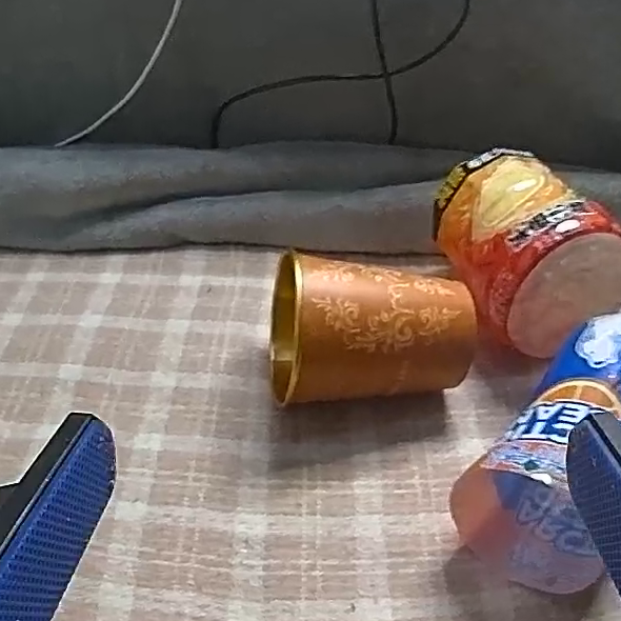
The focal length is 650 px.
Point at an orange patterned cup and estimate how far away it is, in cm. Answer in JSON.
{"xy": [368, 329], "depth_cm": 26.7}
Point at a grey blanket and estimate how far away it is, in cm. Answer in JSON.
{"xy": [246, 51], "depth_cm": 37.4}
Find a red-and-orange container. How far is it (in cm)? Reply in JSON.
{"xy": [526, 251], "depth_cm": 29.4}
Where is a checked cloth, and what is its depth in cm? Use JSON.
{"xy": [183, 598], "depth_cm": 21.1}
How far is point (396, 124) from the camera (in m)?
0.40
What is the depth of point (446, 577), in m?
0.23
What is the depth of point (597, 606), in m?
0.22
